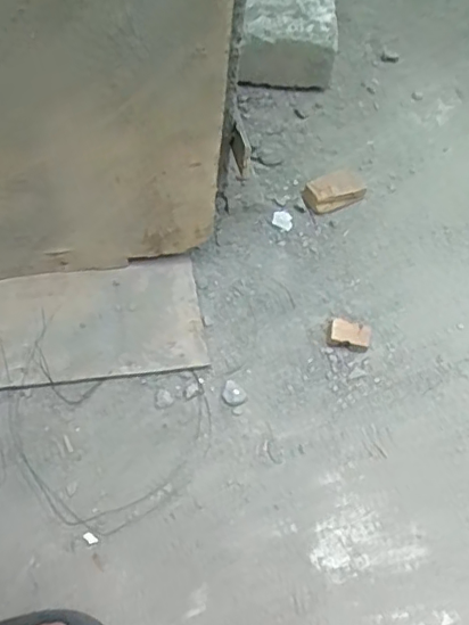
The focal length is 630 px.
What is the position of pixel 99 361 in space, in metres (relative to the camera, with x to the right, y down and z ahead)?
(-0.169, 0.061, 0.792)

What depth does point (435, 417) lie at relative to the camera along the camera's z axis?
2.642 feet

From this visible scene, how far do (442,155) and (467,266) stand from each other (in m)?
0.234

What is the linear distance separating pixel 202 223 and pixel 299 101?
0.428 meters

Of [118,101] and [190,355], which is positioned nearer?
[118,101]

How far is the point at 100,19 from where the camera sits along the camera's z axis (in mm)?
565

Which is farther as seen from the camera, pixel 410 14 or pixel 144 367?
pixel 410 14

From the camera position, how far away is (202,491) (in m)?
0.729

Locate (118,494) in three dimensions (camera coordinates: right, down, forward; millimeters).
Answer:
(-129, 201, 714)

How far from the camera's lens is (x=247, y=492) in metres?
0.735

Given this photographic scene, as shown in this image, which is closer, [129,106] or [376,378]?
[129,106]

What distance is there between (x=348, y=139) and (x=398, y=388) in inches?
18.36

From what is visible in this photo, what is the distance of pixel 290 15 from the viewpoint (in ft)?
3.595

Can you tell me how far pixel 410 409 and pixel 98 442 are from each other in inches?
15.03

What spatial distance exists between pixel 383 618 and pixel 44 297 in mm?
536

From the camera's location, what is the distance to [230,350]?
0.831 metres

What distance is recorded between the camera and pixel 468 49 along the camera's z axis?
1260mm

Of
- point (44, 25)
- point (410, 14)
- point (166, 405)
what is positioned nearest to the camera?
point (44, 25)

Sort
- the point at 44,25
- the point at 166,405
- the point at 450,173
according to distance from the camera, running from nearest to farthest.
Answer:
the point at 44,25
the point at 166,405
the point at 450,173

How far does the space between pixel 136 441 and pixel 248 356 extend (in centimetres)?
18.0

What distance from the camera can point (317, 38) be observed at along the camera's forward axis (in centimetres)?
105.8

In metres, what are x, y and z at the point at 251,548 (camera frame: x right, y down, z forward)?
(0.017, 0.251, 0.701)

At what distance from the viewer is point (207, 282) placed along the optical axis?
2.872 feet
